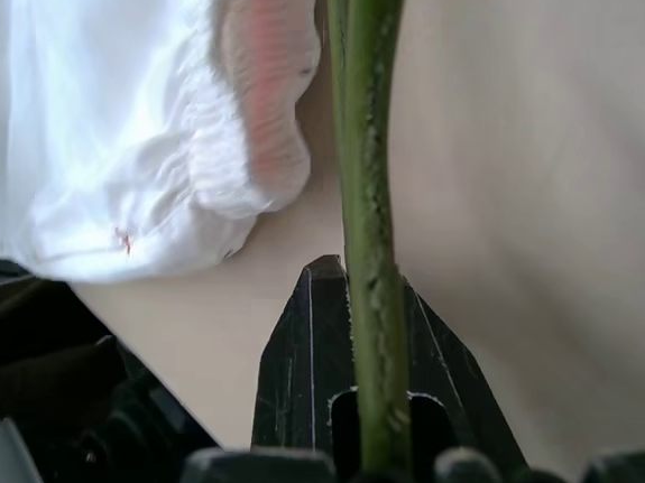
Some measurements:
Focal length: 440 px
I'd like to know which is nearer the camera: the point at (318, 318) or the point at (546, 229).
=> The point at (318, 318) is closer to the camera.
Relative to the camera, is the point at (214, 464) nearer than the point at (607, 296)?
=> Yes.
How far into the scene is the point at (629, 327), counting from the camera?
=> I'd say 8.8 cm.
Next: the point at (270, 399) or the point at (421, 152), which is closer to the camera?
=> That's the point at (270, 399).
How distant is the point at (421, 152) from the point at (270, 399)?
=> The distance is about 7.1 cm.
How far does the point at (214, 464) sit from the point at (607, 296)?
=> I'd say 8.3 cm.
